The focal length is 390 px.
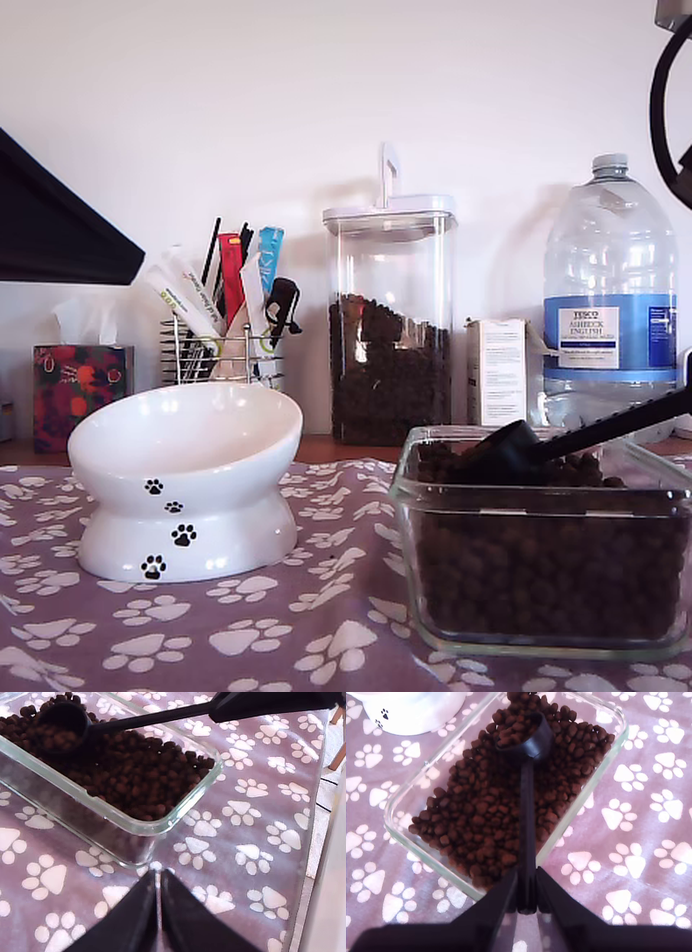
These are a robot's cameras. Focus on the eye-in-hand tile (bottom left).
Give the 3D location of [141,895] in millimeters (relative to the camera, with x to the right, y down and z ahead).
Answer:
(-9, 20, 111)

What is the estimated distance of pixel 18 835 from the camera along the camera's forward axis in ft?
0.98

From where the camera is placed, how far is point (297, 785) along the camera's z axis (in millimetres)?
419

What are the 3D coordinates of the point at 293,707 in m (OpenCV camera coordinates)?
(0.085, -0.082, 0.286)

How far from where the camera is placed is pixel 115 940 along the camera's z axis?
0.09m

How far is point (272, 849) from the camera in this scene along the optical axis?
13.78 inches

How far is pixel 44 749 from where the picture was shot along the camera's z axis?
0.997 ft

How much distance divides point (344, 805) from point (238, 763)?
0.11 metres

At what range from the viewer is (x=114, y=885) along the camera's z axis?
28.8cm

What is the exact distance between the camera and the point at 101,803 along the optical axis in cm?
25.9

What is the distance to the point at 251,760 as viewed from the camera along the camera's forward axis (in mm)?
431

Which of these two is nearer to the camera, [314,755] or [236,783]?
[236,783]

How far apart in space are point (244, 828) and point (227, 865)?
5.0cm

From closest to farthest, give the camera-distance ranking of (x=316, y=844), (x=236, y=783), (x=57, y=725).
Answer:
(x=57, y=725) → (x=316, y=844) → (x=236, y=783)

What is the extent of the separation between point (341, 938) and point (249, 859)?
0.278 ft

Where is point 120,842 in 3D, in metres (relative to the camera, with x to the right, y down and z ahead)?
(-0.038, 0.015, 0.285)

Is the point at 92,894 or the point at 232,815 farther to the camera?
the point at 232,815

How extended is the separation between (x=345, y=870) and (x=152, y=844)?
0.17 metres

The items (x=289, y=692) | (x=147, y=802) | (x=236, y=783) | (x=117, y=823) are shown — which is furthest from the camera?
(x=236, y=783)

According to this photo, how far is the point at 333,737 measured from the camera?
6.330 ft

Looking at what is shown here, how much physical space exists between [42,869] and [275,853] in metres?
0.19

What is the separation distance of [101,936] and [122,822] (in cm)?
16.7

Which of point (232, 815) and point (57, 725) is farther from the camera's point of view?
point (232, 815)
